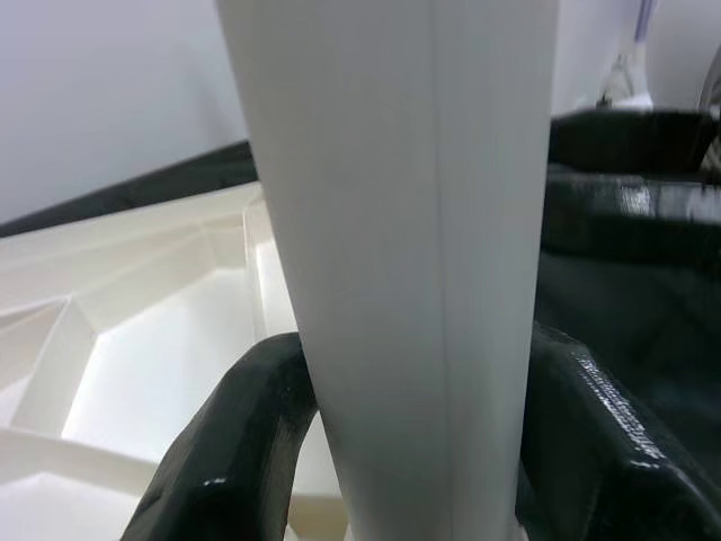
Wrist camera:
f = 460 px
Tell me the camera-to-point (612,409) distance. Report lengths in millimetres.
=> approx. 61 mm
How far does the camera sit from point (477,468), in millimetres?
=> approx. 75 mm
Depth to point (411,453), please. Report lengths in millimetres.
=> approx. 73 mm
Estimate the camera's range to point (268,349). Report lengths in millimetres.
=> approx. 79 mm
